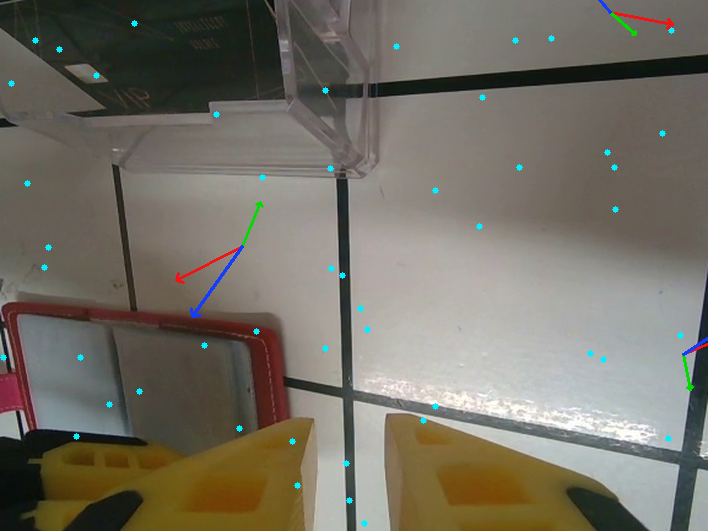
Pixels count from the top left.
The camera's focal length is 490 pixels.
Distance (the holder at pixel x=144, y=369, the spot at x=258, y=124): 4.4 inches
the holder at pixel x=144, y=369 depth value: 7.7 inches
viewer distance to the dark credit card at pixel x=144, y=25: 4.6 inches
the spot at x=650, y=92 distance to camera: 4.6 inches
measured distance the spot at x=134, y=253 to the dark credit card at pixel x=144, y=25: 4.1 inches
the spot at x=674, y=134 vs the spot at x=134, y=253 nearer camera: the spot at x=674, y=134
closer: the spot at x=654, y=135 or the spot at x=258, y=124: the spot at x=654, y=135
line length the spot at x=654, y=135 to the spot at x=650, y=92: 0.4 inches
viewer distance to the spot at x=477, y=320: 5.7 inches
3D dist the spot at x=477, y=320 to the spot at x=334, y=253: 2.0 inches
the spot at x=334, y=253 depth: 6.3 inches
